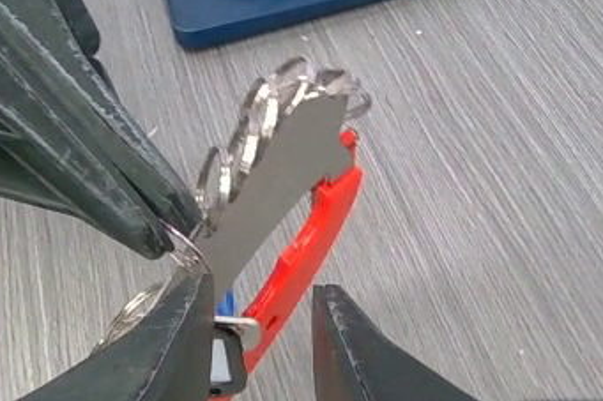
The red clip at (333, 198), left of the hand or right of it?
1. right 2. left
1. right
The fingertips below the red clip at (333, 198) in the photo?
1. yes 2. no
1. yes
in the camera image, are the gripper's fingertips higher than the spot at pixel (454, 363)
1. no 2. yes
2. yes
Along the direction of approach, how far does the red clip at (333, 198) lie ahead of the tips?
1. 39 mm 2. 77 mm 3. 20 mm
1. 39 mm
